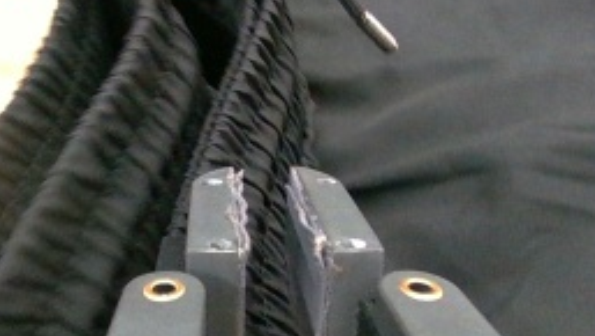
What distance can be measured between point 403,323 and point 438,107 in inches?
6.69

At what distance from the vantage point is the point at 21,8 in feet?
1.00

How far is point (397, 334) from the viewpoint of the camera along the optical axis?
6.5 centimetres

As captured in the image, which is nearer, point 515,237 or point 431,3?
point 515,237

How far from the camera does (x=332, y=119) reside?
8.80 inches

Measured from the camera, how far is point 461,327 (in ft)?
0.21

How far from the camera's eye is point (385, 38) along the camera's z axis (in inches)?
9.64

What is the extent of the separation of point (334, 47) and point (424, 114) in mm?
59

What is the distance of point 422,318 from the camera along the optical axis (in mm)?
66

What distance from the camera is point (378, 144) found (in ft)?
0.70

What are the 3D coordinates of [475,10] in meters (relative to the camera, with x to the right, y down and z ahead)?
(0.084, -0.076, 0.259)

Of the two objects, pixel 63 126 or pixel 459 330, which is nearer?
pixel 459 330

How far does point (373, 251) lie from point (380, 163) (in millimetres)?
133

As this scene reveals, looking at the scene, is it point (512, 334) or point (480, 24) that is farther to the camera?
point (480, 24)

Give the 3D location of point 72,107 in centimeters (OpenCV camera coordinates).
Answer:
(-6.4, -1.7, 13.6)

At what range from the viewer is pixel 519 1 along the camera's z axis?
0.26m

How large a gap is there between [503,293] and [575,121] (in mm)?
82
